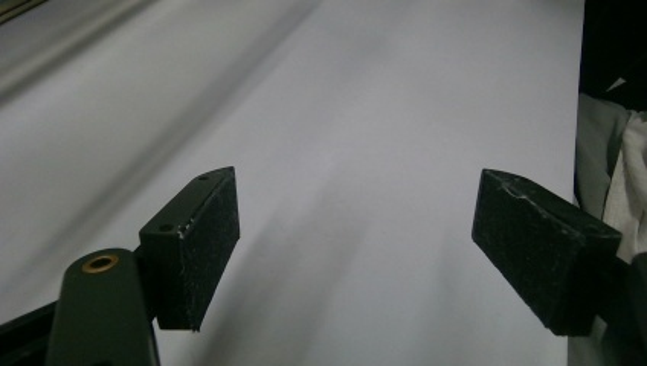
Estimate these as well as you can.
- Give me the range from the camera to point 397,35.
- 219 mm
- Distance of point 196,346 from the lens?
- 107 mm
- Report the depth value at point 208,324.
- 112 mm
